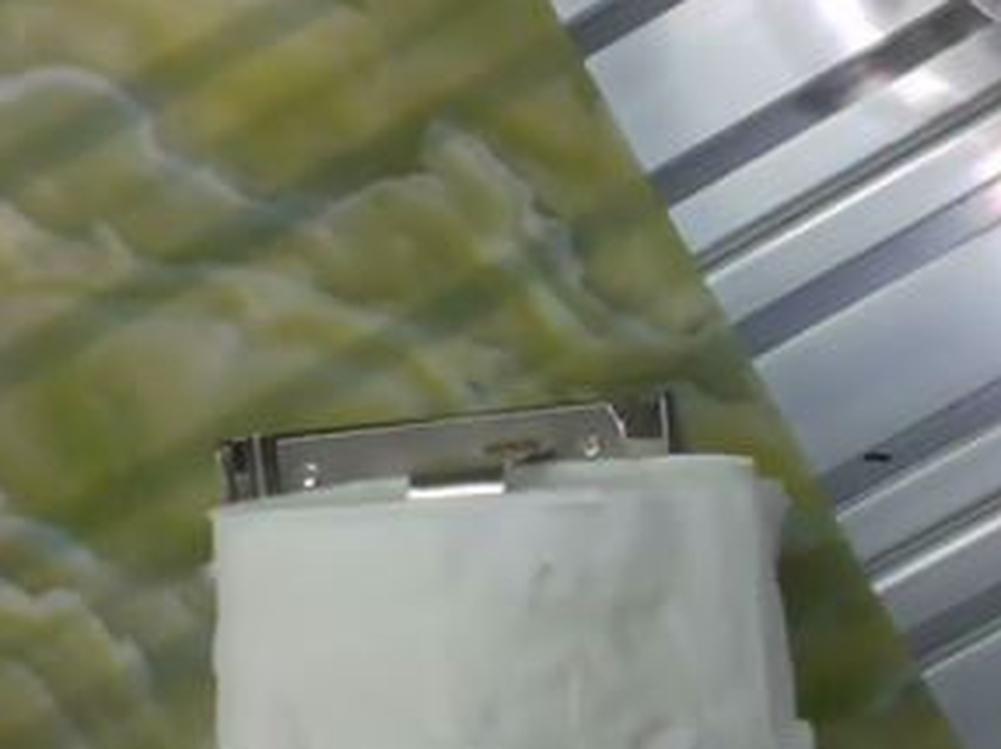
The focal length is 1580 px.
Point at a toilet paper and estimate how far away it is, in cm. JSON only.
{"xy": [505, 673], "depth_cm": 24.4}
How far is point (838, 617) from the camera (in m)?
0.36
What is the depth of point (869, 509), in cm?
35.9
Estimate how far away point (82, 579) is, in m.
0.37
